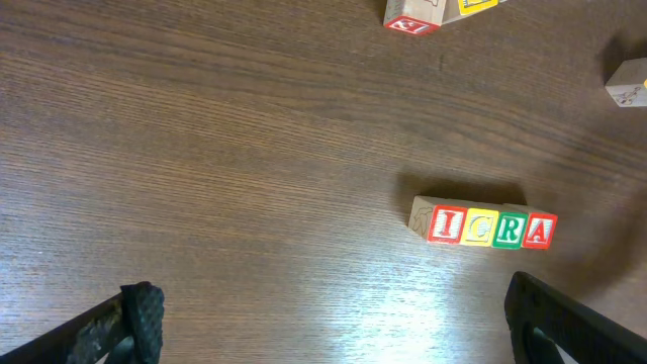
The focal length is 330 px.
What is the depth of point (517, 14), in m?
0.262
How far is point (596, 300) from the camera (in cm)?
35.5
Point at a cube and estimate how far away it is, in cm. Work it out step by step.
Location: (542, 220)
Edges: (521, 245), (532, 208)
Apparent size = √((532 − 521)² + (245 − 208)²) = 39 px
Real size ≈ 3.2 cm
Depth = focal length × real size ÷ apparent size = 330 × 3.2 ÷ 39 = 27.1 cm
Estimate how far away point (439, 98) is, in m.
0.259
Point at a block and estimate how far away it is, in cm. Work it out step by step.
Location: (625, 86)
Edges: (626, 61), (626, 106)
Apparent size = 106 − 61 = 45 px
Real size ≈ 4.0 cm
Depth = focal length × real size ÷ apparent size = 330 × 4.0 ÷ 45 = 29.3 cm
